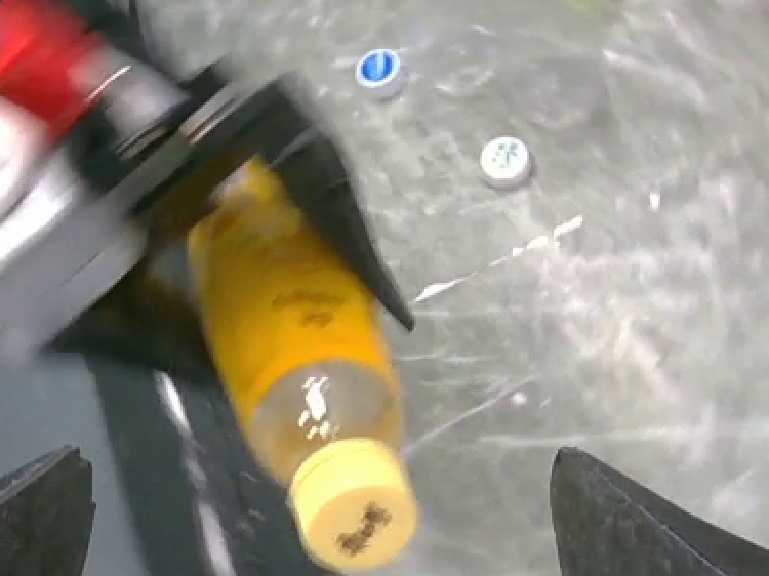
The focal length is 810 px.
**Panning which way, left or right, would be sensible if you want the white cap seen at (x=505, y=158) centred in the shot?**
right

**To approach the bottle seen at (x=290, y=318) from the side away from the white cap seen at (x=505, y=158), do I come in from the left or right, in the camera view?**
left

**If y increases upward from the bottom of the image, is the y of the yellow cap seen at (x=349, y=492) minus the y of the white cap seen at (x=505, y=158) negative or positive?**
negative

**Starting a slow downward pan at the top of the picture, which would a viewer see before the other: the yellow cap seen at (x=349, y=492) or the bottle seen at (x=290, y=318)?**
the bottle

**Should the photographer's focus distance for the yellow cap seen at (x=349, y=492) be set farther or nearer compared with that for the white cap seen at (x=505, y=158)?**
nearer

